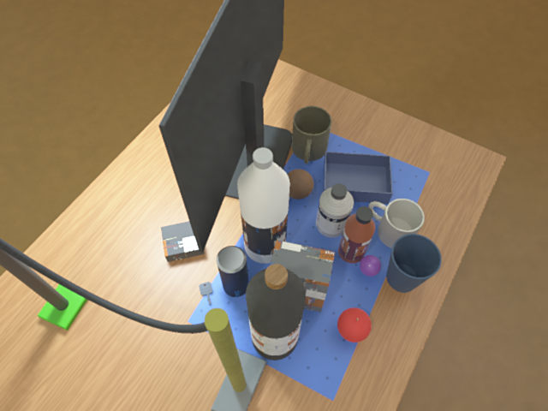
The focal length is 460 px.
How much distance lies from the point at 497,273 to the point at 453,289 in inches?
7.23

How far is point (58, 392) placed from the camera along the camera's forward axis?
2.683 feet

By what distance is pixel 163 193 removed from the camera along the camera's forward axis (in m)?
1.032

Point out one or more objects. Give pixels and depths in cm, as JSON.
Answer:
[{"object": "monitor", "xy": [224, 110], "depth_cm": 77.5}, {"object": "bottle", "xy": [357, 235], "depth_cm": 84.7}, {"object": "key", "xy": [206, 290], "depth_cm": 91.1}, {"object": "can", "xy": [233, 271], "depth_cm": 79.4}]

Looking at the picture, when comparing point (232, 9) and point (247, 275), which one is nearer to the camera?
point (232, 9)

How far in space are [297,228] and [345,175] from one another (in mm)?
176

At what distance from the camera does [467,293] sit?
1636 mm

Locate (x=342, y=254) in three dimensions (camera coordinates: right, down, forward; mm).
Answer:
(141, 101, 934)

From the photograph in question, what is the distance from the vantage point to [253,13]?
804 millimetres

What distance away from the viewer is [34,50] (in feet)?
7.429

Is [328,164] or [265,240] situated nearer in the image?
[265,240]

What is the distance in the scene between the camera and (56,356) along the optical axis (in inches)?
33.44

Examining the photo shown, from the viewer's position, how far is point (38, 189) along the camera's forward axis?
1851 millimetres

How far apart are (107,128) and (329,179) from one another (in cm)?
132.2

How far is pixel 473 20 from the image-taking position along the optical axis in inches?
94.31

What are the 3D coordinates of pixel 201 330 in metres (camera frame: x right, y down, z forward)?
(-0.082, 0.142, 0.521)

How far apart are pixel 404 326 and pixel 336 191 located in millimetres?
292

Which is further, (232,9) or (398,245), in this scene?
(398,245)
